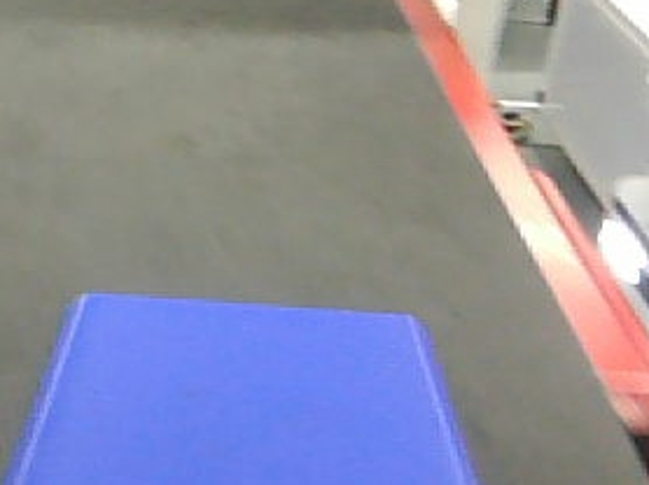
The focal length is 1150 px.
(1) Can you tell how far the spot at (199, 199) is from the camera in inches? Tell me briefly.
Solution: 25.7 in from the camera.
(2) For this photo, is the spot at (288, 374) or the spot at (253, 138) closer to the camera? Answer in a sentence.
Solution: The spot at (288, 374) is closest.
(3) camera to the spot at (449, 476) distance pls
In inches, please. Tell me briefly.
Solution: Roughly 4.4 in.
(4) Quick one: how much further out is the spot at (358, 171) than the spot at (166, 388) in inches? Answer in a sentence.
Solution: The spot at (358, 171) is farther by 23.1 in.
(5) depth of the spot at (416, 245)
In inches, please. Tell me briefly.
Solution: 25.1 in from the camera.
